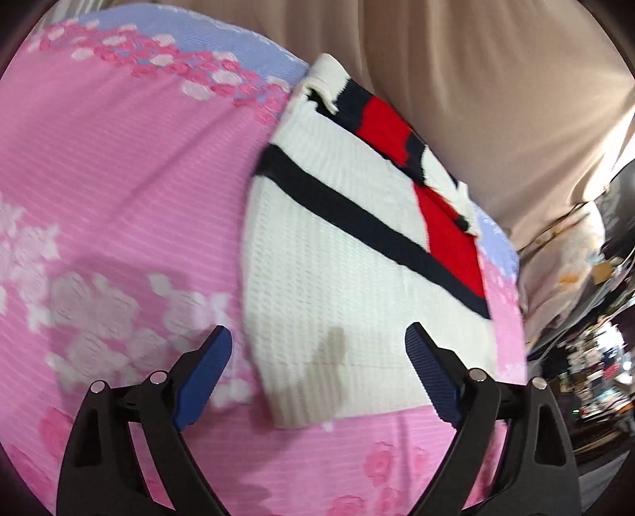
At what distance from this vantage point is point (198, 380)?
2.84 inches

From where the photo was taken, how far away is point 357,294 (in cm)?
18.1

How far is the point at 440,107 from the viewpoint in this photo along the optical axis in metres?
0.436

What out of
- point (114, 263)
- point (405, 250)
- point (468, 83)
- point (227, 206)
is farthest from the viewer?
point (468, 83)

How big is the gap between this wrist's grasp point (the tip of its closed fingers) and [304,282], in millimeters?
33

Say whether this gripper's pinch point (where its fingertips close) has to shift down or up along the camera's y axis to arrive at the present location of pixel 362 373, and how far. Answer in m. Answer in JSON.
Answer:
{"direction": "down", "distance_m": 0.044}

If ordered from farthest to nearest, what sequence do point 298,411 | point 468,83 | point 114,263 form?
point 468,83 → point 298,411 → point 114,263

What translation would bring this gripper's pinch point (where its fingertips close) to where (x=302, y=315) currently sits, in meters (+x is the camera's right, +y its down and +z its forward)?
(-0.009, 0.000, 0.015)

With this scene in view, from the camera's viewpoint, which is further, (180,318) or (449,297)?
(449,297)

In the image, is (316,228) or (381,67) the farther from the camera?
(381,67)

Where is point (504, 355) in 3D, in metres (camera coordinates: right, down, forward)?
(0.395, 0.203, 0.371)

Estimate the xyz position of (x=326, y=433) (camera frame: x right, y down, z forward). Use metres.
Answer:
(0.006, 0.103, 0.118)

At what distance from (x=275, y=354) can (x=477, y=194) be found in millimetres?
756

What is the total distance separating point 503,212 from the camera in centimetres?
63.9

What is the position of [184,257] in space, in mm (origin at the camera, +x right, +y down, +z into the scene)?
(-69, 0, 115)

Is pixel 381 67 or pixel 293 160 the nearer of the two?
pixel 293 160

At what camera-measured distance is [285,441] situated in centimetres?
10.3

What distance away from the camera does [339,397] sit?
0.135 m

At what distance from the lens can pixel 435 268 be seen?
28.0 centimetres

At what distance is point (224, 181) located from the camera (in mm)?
151

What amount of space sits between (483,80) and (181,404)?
2.183 ft

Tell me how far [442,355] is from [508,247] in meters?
0.827

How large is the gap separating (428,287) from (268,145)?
8.64 inches

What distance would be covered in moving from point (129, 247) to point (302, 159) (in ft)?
0.535

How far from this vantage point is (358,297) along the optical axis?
0.180 meters

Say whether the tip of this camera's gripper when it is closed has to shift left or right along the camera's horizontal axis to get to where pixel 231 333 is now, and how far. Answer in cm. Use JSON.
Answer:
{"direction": "left", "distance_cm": 4.3}

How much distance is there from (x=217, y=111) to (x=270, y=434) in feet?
0.802
